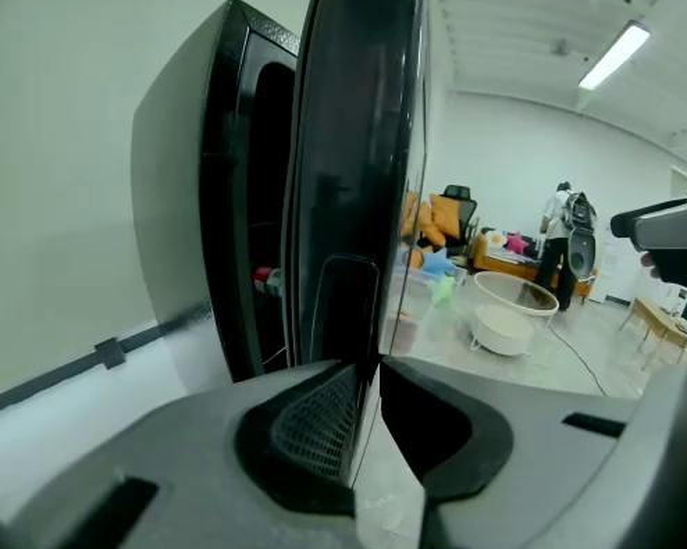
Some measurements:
Report the depth difference of the surface at [454, 146] with respect to the surface at [321, 145].
About 244cm further away.

Estimate depth: the door at pixel [360, 132].
The camera is 9cm from the door at pixel [360, 132].

Estimate the real-world distance between the surface at [511, 123] and the door at pixel [360, 132].
About 365cm, straight-line.

Please tell me the depth of the surface at [420, 238] as seen from the camera.
Estimated at 219cm.

